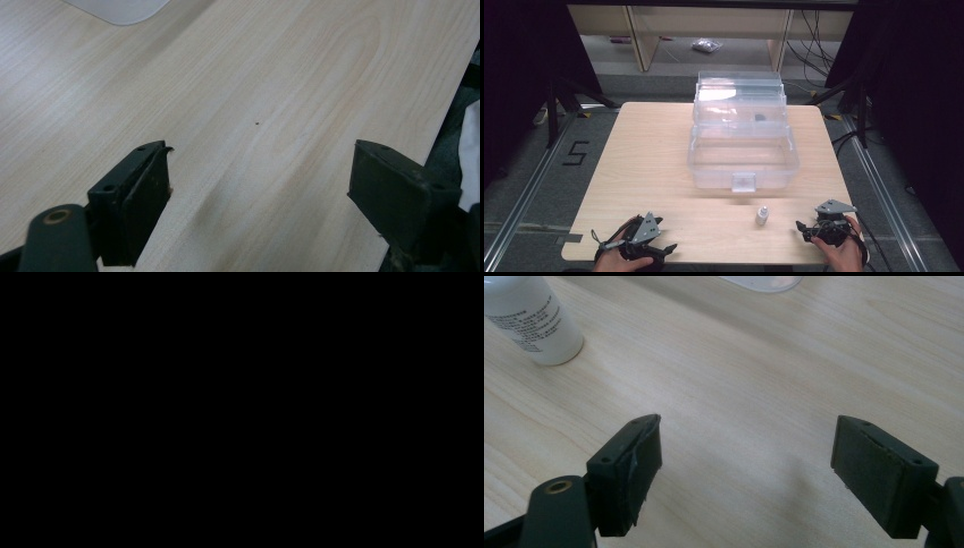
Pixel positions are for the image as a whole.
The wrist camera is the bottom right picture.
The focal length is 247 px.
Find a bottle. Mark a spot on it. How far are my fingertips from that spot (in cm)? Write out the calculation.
Where the fingertips would meet: at (743, 426), depth: about 11.2 cm
Bottle: at (537, 323), depth: about 11.4 cm
Ahead = object depth - fingertip depth = 11.4 - 11.2 = 0.2 cm
Right of the fingertips: about -9.6 cm
Down from the fingertips: about -4.8 cm
Straight-line distance = sqrt(ahead^2 + right^2 + down^2) = sqrt(0.2^2 + (-9.6)^2 + (-4.8)^2) = 10.7 cm
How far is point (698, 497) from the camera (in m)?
0.113
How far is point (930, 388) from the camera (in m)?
0.141
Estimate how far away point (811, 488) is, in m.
0.116
